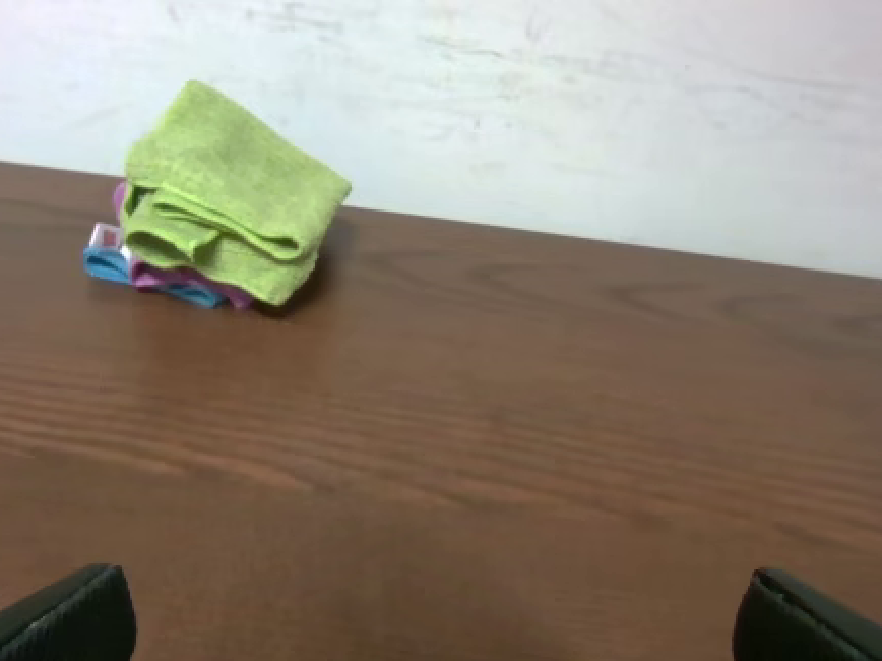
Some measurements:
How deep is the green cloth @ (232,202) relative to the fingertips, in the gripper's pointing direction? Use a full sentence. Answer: The forward offset of the green cloth from the gripper's fingertips along the approach axis is 34.3 cm.
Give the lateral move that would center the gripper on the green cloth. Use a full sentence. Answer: Seen from the wrist camera, the green cloth is offset from the fingertips by 12.3 cm left.
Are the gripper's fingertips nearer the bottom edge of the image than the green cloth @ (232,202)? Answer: Yes.
